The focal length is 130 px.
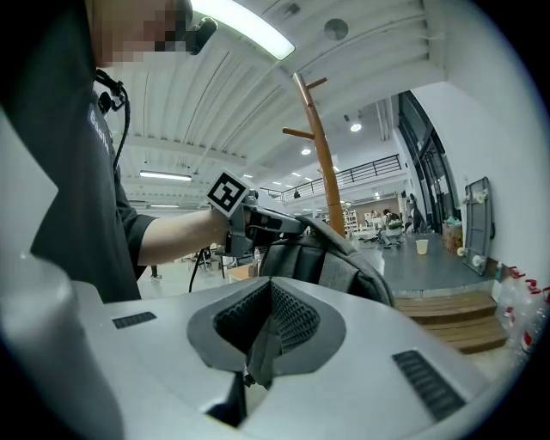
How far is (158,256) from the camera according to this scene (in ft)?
0.470

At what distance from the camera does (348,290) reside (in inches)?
3.94

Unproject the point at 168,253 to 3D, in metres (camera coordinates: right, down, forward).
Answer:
(-0.153, 0.050, 0.152)

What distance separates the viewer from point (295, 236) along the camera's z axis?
205 millimetres

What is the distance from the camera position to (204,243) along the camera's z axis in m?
0.182

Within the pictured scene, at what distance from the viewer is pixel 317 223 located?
16.6cm

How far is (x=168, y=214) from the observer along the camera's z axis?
14.670 feet

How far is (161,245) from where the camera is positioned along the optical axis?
145mm

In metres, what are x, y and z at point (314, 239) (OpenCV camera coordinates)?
(0.052, 0.029, 0.169)

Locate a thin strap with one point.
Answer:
(257, 339)

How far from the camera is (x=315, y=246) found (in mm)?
161
